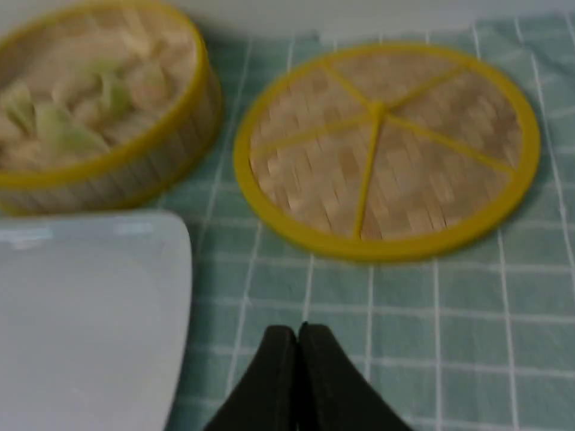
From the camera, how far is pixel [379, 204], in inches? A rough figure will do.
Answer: 17 in
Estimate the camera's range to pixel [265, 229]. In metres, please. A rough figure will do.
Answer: 0.45 m
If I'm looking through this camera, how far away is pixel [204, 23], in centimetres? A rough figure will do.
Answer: 61 cm
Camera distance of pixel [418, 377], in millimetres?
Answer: 366 mm
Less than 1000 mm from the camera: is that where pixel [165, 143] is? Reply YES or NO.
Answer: YES
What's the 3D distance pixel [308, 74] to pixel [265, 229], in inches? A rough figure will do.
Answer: 7 in
